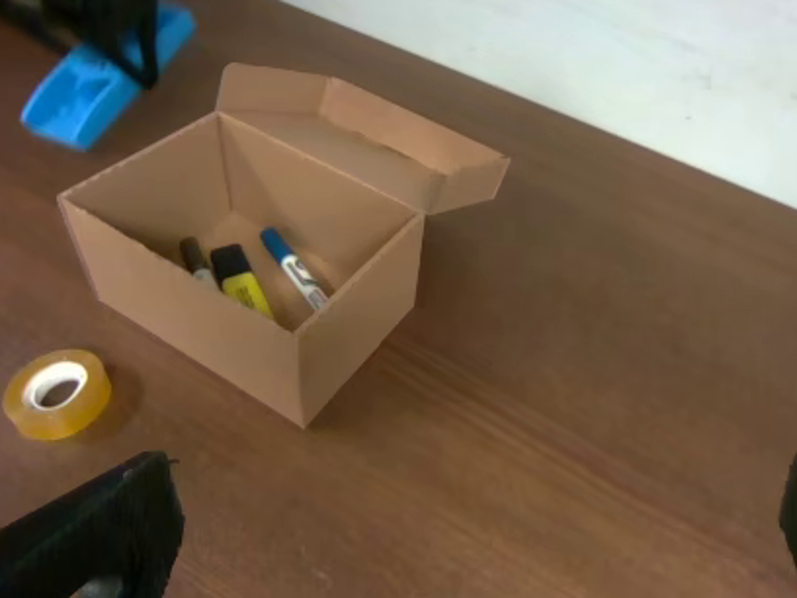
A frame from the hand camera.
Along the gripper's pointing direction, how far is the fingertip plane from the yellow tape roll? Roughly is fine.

Roughly 0.23 meters.

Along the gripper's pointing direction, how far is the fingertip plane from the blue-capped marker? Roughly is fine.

Roughly 0.39 meters.

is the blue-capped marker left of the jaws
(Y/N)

Y.

